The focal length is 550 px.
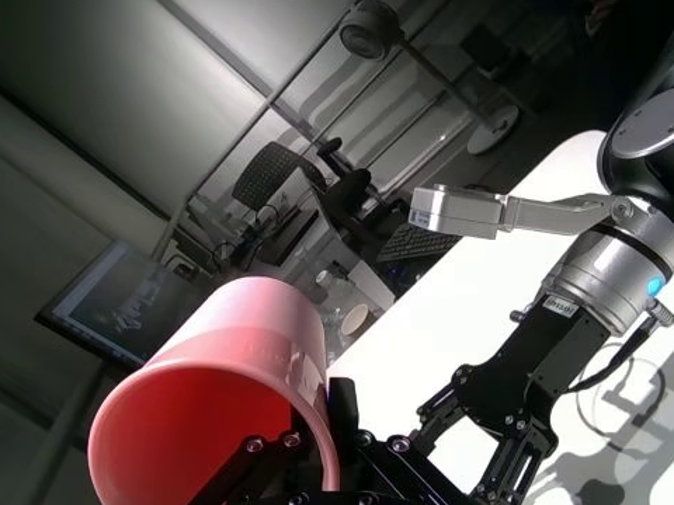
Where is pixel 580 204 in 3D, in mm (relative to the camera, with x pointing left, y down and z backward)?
(-148, -30, -346)

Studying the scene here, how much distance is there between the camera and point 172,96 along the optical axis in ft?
10.186

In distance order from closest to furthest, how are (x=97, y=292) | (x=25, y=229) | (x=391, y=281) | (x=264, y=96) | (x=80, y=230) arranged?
(x=97, y=292) → (x=391, y=281) → (x=25, y=229) → (x=80, y=230) → (x=264, y=96)

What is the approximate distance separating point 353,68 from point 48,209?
1.815 meters

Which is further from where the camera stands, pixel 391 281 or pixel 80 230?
pixel 80 230

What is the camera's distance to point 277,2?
294.6 cm

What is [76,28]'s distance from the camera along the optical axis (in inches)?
114.38

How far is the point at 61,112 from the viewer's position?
3094 mm

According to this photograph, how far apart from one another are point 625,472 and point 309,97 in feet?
9.904

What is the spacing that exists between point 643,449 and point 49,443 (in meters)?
0.912

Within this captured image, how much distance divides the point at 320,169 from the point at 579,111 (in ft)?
4.784

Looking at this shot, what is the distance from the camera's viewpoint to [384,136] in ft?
10.886

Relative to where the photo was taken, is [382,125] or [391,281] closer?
[391,281]

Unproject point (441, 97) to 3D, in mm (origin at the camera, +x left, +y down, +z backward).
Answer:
(-603, -901, -3224)

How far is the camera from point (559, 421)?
46.2 centimetres

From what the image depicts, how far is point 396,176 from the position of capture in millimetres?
3434

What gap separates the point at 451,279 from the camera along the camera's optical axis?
0.738m

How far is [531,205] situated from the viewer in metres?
0.328

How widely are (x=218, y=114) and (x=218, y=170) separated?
1.189 ft

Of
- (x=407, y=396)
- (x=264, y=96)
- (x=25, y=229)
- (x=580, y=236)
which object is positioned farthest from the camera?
(x=264, y=96)

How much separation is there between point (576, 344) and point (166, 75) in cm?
311.8

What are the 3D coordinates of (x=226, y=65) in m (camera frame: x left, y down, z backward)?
(0.623, -1.060, -3.043)

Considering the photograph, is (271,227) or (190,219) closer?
(271,227)
